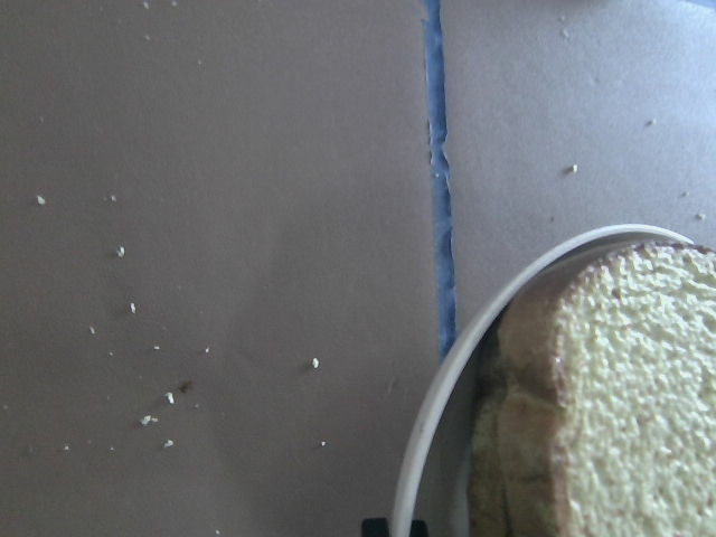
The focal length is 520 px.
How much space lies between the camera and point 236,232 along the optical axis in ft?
0.638

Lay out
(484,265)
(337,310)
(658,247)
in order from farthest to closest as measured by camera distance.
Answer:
(484,265) > (337,310) > (658,247)

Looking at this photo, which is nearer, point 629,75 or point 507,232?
point 507,232

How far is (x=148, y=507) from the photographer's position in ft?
0.584

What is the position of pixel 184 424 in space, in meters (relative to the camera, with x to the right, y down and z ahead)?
(-0.062, 0.054, 0.184)

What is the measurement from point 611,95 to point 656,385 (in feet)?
0.637

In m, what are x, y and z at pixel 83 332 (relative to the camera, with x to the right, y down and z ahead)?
(-0.091, 0.020, 0.172)

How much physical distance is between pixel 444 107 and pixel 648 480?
6.56 inches

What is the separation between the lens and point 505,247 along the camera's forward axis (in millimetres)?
245

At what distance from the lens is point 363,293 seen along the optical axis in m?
0.214

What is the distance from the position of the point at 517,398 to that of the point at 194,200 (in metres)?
0.128

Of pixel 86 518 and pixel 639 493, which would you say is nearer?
pixel 639 493

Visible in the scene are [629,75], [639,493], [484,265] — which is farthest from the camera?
[629,75]

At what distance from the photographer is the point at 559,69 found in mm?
264

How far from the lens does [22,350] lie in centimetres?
16.5

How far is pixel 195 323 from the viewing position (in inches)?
7.36

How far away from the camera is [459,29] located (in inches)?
9.43

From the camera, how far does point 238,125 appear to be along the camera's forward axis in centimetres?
19.6

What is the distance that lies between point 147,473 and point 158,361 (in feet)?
0.125

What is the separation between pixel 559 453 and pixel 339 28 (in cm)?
17.9

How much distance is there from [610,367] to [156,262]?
5.80 inches

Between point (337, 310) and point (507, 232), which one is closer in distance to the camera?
point (337, 310)

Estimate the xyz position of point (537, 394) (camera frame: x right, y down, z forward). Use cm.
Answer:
(4.5, 3.1, 13.1)
